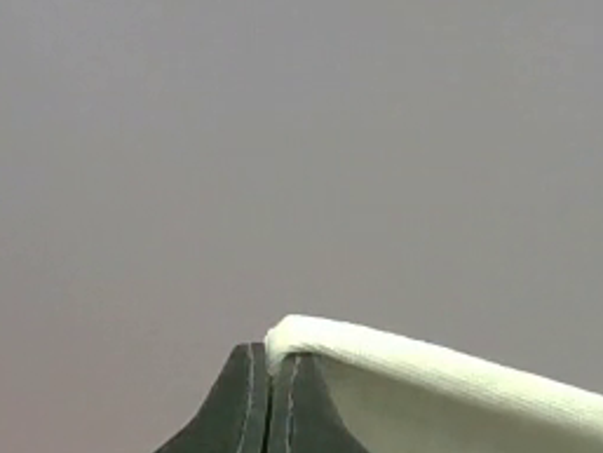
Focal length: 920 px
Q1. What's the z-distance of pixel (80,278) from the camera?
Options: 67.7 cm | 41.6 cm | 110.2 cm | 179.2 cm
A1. 67.7 cm

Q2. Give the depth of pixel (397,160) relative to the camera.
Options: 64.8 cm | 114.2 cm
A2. 64.8 cm

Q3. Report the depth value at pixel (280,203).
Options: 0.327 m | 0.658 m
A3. 0.658 m

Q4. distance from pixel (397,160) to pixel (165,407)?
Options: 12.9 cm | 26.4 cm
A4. 26.4 cm

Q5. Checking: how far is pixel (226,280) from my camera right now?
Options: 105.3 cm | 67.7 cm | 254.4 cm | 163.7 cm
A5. 67.7 cm

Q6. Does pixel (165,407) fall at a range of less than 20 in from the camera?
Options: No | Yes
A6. No

